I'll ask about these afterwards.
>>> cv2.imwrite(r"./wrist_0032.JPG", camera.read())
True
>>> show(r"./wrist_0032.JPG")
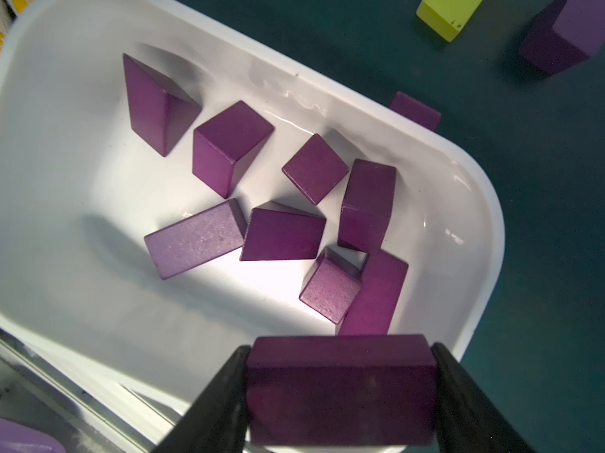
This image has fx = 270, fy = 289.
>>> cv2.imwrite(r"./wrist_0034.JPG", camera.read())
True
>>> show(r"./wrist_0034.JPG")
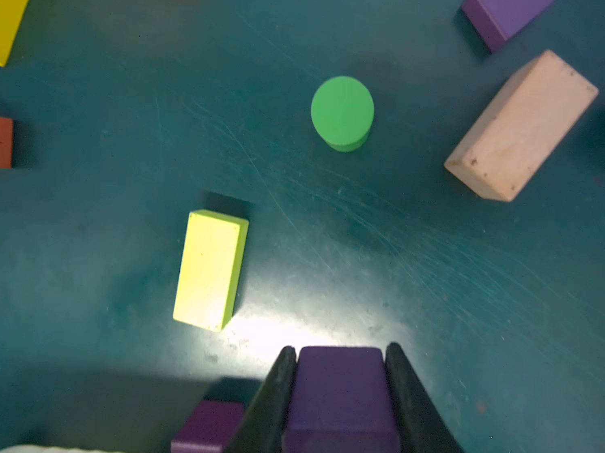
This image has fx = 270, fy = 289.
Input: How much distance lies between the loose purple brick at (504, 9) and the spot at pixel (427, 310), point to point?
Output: 15.2 cm.
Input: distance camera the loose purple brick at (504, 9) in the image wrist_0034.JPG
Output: 11.8 cm.
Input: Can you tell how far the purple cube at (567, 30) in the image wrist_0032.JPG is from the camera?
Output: 13.7 cm.
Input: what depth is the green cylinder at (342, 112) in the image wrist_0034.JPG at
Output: 12.3 cm.
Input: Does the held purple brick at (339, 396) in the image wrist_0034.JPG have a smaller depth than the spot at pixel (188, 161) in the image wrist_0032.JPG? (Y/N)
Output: Y.
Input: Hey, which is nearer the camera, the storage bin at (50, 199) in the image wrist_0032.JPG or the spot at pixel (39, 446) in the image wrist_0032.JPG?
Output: The storage bin at (50, 199) in the image wrist_0032.JPG.
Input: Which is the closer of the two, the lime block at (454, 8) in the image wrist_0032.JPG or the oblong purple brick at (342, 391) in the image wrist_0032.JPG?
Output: The oblong purple brick.
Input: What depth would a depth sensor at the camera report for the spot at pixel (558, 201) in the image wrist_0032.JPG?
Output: 17.3 cm.
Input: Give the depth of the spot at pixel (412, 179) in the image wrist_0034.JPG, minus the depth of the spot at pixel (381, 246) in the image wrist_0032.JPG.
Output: -3.9 cm.
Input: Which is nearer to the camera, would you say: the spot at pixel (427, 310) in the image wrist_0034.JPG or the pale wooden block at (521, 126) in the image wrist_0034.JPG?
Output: The pale wooden block at (521, 126) in the image wrist_0034.JPG.
